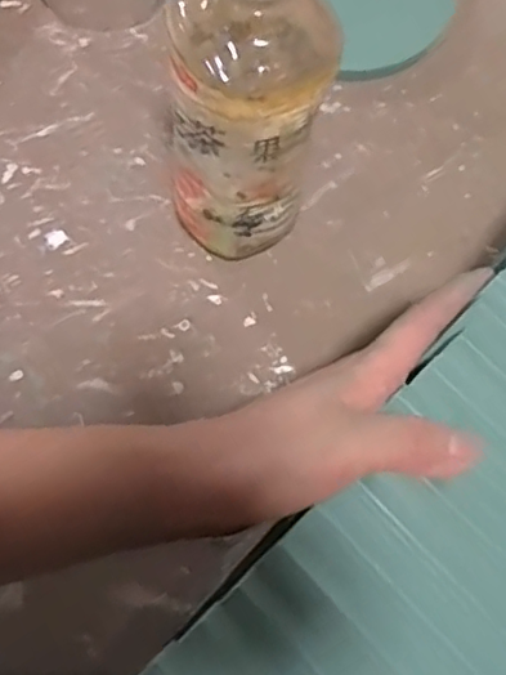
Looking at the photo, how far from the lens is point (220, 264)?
429 mm

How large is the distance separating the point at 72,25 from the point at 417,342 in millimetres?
332

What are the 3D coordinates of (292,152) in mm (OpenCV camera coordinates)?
(18, -84, 327)

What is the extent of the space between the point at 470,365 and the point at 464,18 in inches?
11.61

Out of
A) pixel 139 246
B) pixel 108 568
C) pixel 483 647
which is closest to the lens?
pixel 483 647

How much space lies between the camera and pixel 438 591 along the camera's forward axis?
27.0cm

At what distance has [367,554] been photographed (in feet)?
0.903

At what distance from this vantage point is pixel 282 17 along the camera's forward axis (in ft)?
0.900

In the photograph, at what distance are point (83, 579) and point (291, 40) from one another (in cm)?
26.9

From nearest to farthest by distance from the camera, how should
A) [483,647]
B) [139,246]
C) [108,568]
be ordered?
[483,647]
[108,568]
[139,246]

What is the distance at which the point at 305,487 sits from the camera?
0.270 metres

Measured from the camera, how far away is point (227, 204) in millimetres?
359

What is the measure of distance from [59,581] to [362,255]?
0.779 feet

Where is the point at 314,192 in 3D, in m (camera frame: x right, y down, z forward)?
(0.038, -0.089, 0.441)

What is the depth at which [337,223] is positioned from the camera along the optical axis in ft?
1.433

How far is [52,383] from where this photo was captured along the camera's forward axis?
1.332ft

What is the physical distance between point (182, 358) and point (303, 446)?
0.156 m

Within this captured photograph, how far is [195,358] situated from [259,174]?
12.0 cm

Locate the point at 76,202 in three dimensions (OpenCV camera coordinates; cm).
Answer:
(-10.5, -8.2, 43.9)

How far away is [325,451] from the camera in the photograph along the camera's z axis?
0.876 feet

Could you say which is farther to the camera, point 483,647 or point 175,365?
point 175,365

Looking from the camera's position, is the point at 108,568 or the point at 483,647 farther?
the point at 108,568
